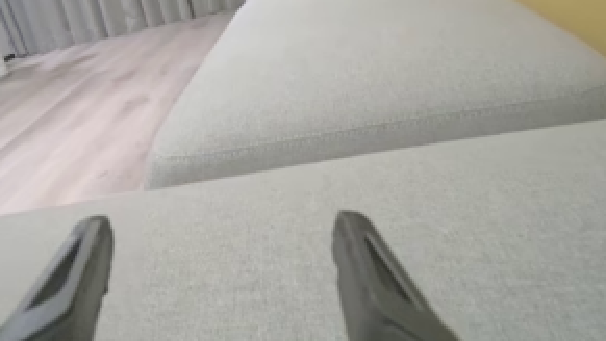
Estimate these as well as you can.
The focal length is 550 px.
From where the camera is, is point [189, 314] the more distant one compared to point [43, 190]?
no
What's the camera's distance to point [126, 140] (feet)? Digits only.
5.7
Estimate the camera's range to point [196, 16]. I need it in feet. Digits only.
12.1
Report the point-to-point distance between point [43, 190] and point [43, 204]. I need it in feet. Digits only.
0.3
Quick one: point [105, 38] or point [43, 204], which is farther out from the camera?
point [105, 38]
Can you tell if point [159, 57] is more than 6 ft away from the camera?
yes
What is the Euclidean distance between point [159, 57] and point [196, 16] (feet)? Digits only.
3.4
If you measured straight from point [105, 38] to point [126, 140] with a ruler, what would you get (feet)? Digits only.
7.6
